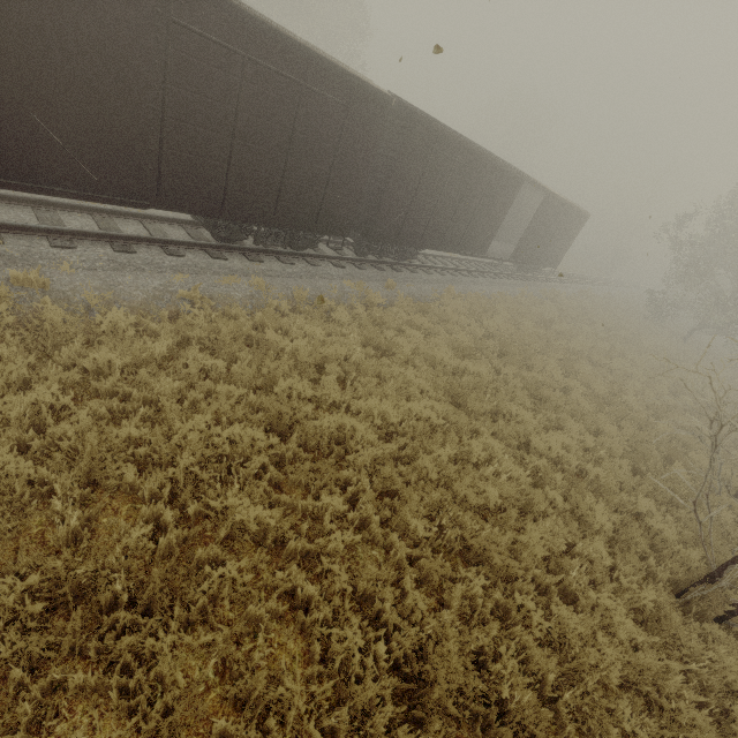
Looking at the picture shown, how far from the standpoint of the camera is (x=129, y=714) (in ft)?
10.1

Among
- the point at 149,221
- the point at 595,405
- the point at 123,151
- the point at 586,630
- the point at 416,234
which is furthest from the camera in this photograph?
the point at 416,234

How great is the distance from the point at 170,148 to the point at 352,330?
5375 millimetres

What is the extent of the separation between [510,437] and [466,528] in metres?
3.20

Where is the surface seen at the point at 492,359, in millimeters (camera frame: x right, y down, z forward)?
(3842, -304, 11438)

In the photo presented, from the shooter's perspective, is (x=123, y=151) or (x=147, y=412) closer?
(x=147, y=412)

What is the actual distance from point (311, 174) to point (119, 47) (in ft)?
14.0

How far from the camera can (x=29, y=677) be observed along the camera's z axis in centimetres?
283

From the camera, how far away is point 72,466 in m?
4.50

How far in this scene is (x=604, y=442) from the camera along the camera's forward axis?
9.71m

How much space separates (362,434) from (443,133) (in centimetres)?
981

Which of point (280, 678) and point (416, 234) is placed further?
point (416, 234)

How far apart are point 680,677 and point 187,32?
12.0 metres

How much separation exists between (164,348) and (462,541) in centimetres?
558

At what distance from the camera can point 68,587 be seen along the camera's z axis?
3.25 metres

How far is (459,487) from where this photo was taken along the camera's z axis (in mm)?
6027

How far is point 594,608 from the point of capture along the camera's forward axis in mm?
5340

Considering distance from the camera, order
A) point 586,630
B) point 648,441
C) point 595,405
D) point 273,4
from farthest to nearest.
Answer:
point 273,4 > point 595,405 > point 648,441 > point 586,630

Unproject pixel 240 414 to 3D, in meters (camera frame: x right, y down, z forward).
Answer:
(-1.86, 0.66, 5.34)

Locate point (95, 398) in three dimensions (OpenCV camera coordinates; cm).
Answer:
(-406, 44, 547)

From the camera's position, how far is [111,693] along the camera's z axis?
114 inches

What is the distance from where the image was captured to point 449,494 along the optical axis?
5.92m

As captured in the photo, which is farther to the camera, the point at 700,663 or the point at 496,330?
the point at 496,330
